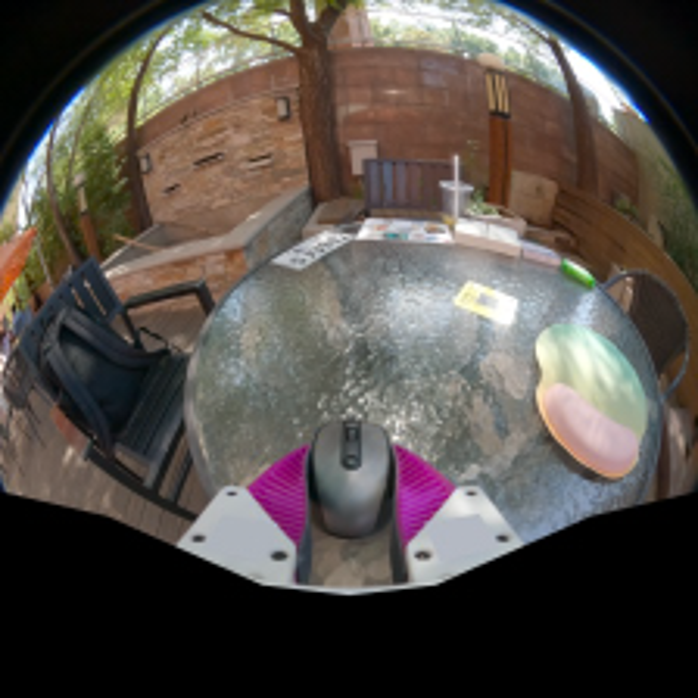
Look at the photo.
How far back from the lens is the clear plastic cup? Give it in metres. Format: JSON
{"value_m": 0.555}
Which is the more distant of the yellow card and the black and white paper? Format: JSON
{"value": "black and white paper"}
